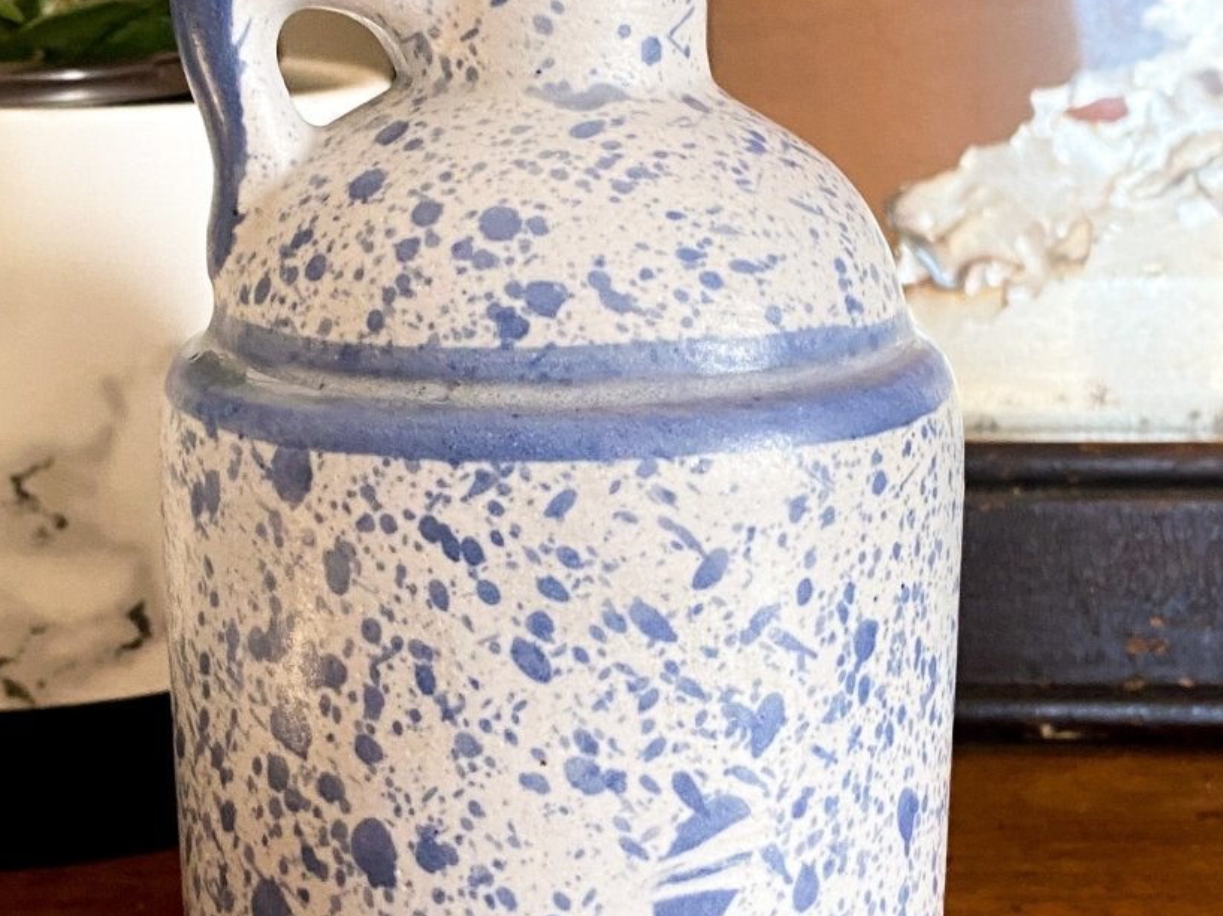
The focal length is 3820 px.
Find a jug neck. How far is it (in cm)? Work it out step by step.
Pixel: (541, 14)
Edge pixels: (356, 5), (701, 20)
Apparent size = sqrt((701 - 356)^2 + (20 - 5)^2) = 345 px
Actual size: about 4.6 cm
Depth = focal length * actual size / apparent size = 3820 * 4.6 / 345 = 50.9 cm
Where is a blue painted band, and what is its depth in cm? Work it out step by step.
Pixel: (561, 411)
Edge pixels: (181, 411), (947, 399)
Apparent size = sqrt((947 - 181)^2 + (411 - 399)^2) = 766 px
Actual size: about 9.8 cm
Depth = focal length * actual size / apparent size = 3820 * 9.8 / 766 = 48.9 cm
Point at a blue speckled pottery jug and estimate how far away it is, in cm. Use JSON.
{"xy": [555, 629], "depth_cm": 48.6}
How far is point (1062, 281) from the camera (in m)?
0.69
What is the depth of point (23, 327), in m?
0.60
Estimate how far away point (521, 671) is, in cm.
48.7
